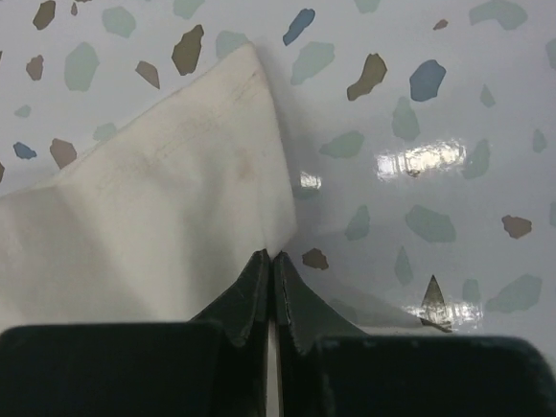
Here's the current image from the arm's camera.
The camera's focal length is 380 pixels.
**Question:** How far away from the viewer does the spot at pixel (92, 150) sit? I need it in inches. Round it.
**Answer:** 6 inches

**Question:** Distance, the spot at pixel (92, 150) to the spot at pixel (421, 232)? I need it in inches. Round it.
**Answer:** 6 inches

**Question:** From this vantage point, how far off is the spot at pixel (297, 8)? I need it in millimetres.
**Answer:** 147 millimetres

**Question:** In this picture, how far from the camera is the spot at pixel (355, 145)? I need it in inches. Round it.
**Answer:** 6 inches

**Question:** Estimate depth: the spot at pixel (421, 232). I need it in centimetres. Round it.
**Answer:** 15 centimetres

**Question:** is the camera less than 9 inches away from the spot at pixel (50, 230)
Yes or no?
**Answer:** yes

